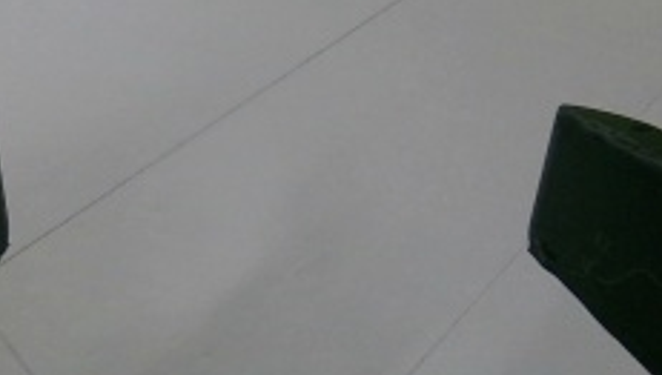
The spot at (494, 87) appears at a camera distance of 0.227 m.
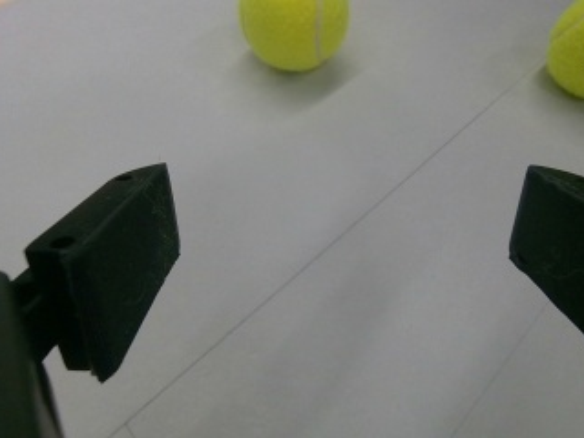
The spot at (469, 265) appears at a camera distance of 0.186 m.
